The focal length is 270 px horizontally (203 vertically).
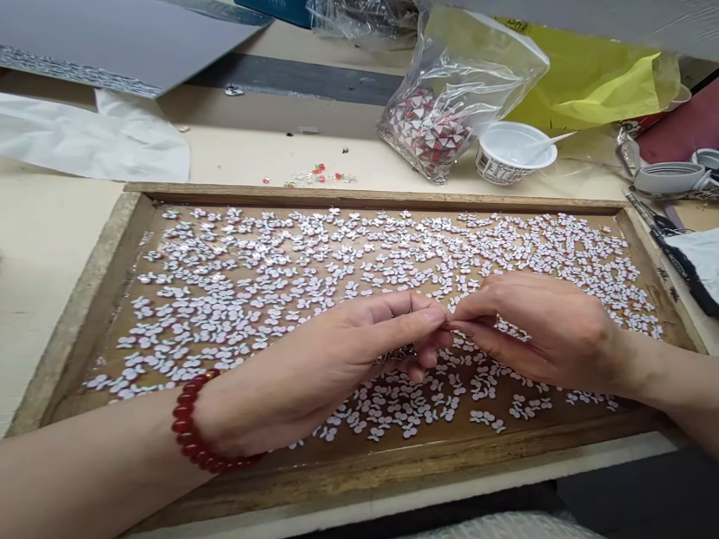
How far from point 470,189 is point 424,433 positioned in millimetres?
293

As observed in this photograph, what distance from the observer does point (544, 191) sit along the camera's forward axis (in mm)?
274

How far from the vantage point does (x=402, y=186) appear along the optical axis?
28.2 centimetres

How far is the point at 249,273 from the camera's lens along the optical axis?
250mm

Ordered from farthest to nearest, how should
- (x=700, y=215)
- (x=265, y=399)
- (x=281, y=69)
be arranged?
(x=281, y=69) → (x=700, y=215) → (x=265, y=399)

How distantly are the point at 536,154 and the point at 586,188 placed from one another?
9.4 centimetres

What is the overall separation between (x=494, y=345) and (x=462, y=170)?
258 millimetres

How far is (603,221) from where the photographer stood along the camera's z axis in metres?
0.25

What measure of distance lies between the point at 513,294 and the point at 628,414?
0.652ft

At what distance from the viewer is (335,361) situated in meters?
0.13

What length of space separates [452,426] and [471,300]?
0.14m

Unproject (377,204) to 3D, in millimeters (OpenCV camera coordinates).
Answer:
(18, -80, 257)

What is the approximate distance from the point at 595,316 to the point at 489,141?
0.28m

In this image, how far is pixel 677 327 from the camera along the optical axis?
19.5cm

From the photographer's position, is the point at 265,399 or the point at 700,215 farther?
the point at 700,215

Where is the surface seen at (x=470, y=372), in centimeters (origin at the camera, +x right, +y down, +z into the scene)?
(8.7, 10.7, 20.7)

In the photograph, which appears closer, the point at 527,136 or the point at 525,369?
the point at 525,369

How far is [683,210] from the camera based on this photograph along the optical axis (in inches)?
9.54

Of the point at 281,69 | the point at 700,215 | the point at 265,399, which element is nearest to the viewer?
the point at 265,399

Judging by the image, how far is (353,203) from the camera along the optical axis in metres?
0.26

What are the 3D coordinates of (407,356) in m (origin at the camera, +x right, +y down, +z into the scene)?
(0.034, 0.078, 0.189)

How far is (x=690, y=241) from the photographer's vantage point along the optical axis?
0.21 metres

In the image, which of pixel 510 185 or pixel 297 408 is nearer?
pixel 297 408
